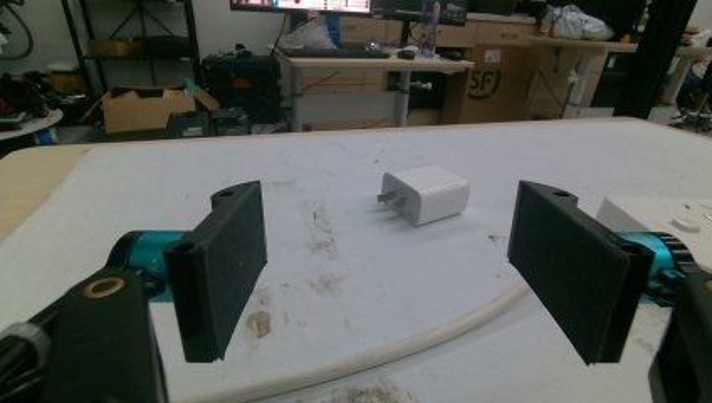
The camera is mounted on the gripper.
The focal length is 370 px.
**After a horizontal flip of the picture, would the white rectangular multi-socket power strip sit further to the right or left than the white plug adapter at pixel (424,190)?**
left

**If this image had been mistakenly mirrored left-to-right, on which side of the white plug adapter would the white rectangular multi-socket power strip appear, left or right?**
left

